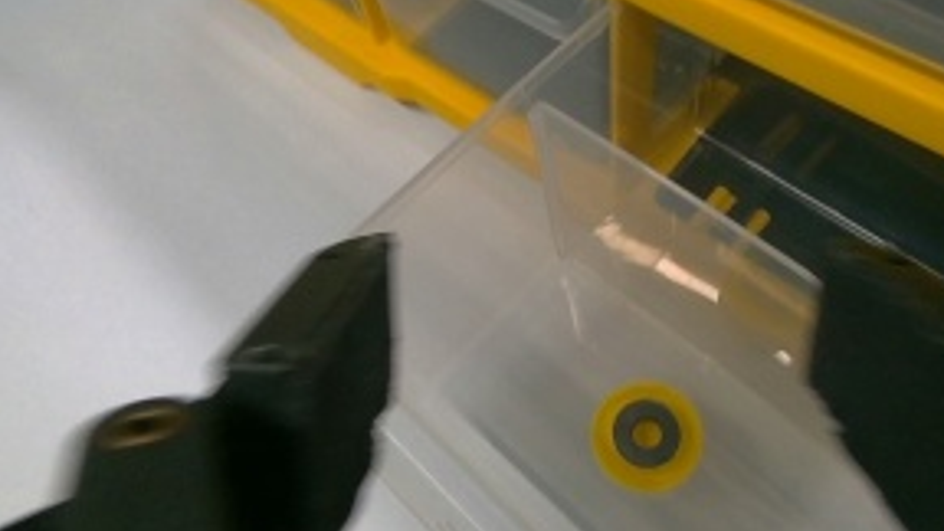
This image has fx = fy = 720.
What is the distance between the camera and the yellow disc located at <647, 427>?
Approximately 19.3 centimetres
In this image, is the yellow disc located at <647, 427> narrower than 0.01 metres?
No
